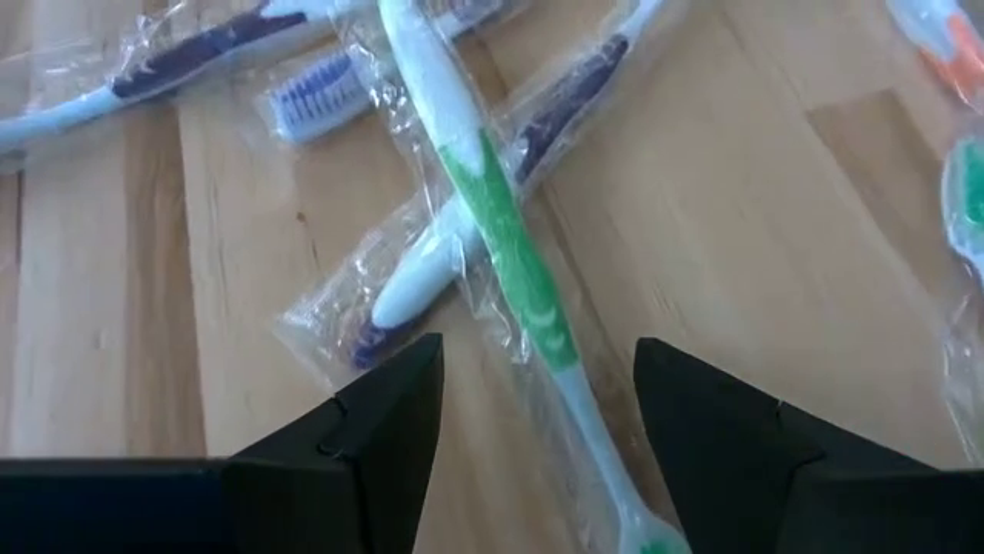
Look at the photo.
fingertips → the purple handle @ column 176, row 63: 14 cm
TCP correction for the toothbrush @ column 455, row 130: Left: 2 cm; up: 5 cm
the toothbrush @ column 455, row 130 camera range: 12 cm
